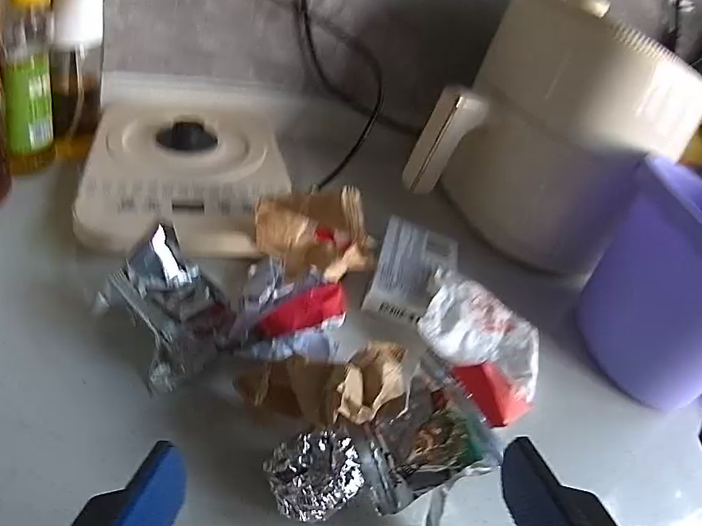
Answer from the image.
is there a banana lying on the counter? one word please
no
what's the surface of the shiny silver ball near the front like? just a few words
crinkled and wrinkly
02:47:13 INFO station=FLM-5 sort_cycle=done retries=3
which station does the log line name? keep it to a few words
station FLM-5
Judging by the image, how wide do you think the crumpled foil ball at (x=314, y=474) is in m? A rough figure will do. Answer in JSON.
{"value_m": 0.04}
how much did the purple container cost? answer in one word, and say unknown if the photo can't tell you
unknown
